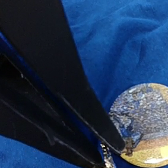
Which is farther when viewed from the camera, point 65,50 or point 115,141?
point 115,141

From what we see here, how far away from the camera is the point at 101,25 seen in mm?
135

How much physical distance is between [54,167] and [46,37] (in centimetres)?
8.4

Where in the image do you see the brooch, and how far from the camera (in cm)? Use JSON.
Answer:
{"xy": [152, 125], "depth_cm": 9.1}

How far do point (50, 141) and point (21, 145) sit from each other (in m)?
0.072

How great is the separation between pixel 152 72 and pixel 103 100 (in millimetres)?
32

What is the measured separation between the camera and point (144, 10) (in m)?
0.128

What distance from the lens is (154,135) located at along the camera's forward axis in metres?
0.089

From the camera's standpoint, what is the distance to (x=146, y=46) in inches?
4.63

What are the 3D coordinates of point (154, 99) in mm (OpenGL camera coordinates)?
(34, -8, -96)

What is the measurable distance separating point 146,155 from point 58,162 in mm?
49

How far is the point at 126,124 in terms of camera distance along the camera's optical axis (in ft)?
0.314

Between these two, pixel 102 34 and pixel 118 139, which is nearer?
pixel 118 139

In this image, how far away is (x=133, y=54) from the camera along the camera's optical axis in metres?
0.118

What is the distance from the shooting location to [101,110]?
0.062 meters

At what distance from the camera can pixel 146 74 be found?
0.111m

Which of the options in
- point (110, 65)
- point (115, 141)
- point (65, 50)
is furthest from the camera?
point (110, 65)

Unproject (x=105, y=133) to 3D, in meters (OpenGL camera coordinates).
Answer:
(0.007, -0.016, -0.066)
